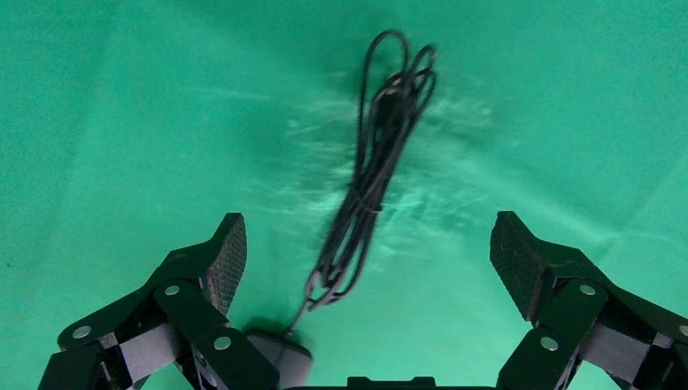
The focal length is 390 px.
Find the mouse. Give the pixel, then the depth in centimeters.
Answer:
[283, 356], 25.5 centimeters

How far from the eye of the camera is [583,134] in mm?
240

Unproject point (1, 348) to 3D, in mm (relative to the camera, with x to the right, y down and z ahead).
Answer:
(-206, 92, 229)

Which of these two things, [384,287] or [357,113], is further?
[384,287]

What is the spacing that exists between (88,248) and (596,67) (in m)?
0.311

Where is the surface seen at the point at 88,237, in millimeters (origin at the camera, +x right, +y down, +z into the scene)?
(-144, 24, 215)

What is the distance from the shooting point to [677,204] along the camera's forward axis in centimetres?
27.0

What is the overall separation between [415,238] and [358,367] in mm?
106

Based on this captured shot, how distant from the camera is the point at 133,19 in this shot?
184mm

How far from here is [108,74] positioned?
0.624 feet

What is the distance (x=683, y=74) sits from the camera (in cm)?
23.6

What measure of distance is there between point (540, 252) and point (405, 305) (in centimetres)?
15.9

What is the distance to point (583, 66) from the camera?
0.738 ft

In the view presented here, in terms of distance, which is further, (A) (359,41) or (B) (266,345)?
(B) (266,345)

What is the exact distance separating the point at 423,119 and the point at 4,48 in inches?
8.19

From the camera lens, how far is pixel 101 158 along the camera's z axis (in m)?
0.202

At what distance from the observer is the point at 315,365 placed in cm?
26.9
